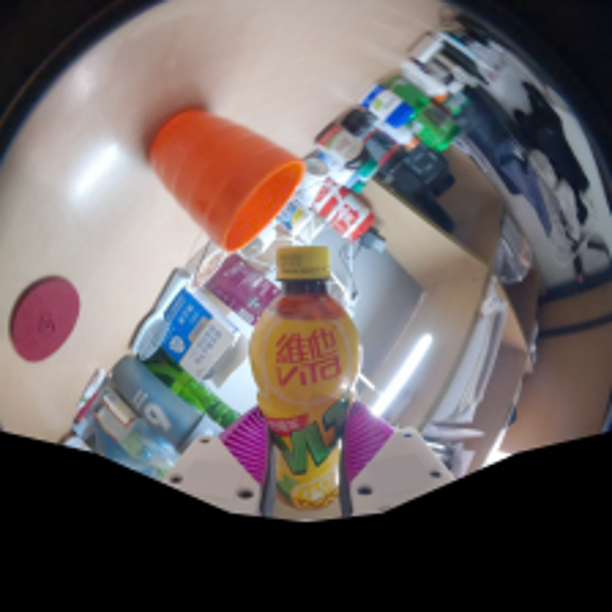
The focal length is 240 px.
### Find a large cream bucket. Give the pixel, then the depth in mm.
The camera can't see the large cream bucket from here.

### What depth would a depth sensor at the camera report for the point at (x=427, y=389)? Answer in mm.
About 389 mm.

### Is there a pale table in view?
Yep.

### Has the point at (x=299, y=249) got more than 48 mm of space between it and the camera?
Yep.

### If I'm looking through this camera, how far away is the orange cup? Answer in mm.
About 103 mm.

